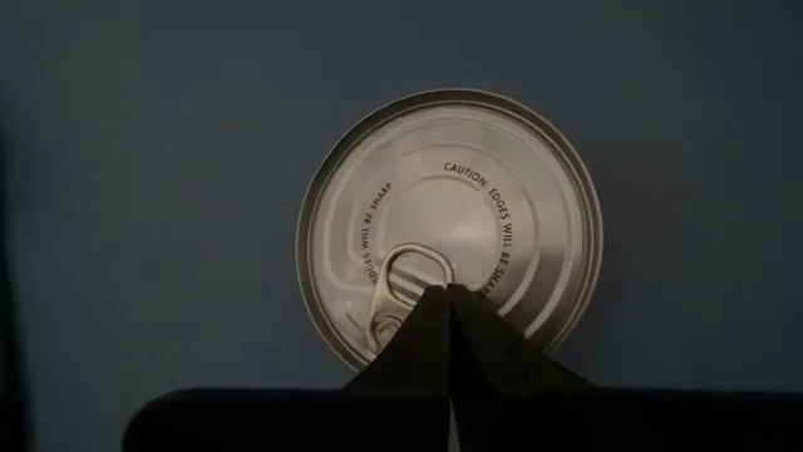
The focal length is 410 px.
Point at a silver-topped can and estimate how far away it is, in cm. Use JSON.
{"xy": [449, 200], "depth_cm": 11.0}
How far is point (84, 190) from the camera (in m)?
0.201
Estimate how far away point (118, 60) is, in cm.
20.6
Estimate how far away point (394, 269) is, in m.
0.110
